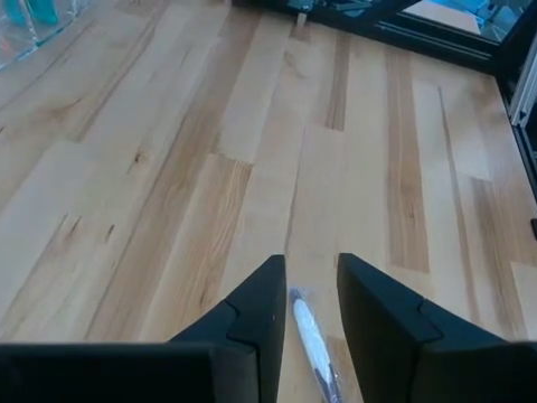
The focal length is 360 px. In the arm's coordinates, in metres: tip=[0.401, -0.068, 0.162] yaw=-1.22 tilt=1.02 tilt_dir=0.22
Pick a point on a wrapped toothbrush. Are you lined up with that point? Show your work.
Wrapped toothbrush: at (312, 335)
Spot straight below the gripper: (247, 386)
Gap right in the image ≈ 0.045 m
Gap up in the image ≈ 0.035 m
Image right, in the arm's axes = (cos(yaw), sin(yaw)) = (cos(-1.22), sin(-1.22)) = (0.344, -0.939)
Image up, in the arm's axes = (-sin(yaw), cos(yaw)) = (0.939, 0.344)
Move = gap right × image right + gap up × image up = 0.045 × (0.344, -0.939) + 0.035 × (0.939, 0.344) = (0.048, -0.030) m
New position = tip + move = (0.401, -0.068) + (0.048, -0.030) = (0.449, -0.098) m
Distance to move = √(0.048² + (-0.030)²) = 0.057 m
Lined up (within 0.02 m)? 0.057 ≥ 0.02, so no
